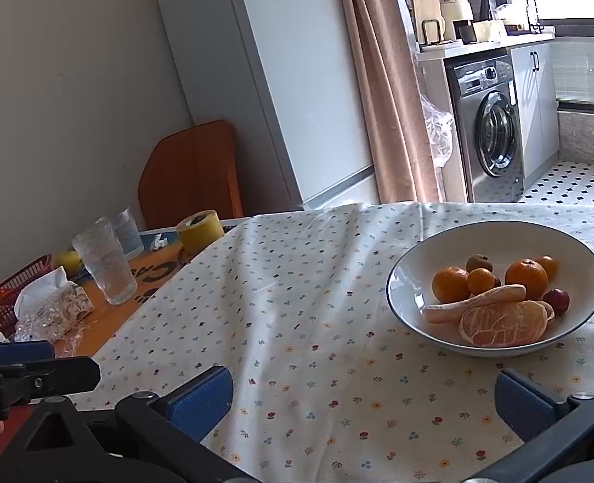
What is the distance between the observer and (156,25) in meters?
1.331

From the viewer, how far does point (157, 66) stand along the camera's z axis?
1.374 meters

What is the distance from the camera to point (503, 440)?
0.231 meters

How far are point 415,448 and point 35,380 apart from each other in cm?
24.5

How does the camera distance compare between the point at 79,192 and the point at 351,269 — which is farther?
the point at 79,192

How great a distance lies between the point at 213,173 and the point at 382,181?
0.567 metres

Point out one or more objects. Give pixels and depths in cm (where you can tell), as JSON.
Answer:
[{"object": "red basket", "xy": [15, 285], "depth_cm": 75.9}, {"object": "small red fruit", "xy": [557, 301], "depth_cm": 29.6}, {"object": "peeled citrus fruit", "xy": [507, 324], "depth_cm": 28.8}, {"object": "white bowl", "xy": [583, 261], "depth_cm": 31.7}, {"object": "brownish fruit", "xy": [479, 262]}]

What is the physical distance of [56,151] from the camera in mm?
1214

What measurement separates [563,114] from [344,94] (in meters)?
1.935

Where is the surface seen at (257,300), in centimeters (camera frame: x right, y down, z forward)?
(-4.8, 6.9, 48.3)

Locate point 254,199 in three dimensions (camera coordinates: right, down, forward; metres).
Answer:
(-0.144, -0.140, 1.365)

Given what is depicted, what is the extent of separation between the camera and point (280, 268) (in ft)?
1.821

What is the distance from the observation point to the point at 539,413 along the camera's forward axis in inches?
3.33

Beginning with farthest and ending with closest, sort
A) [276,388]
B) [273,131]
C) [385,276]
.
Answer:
1. [273,131]
2. [385,276]
3. [276,388]

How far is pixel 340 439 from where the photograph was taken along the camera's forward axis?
11.08 inches

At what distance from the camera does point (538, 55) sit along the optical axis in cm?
198.6

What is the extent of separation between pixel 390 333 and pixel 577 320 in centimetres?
17.3

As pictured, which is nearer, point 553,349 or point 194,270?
point 553,349
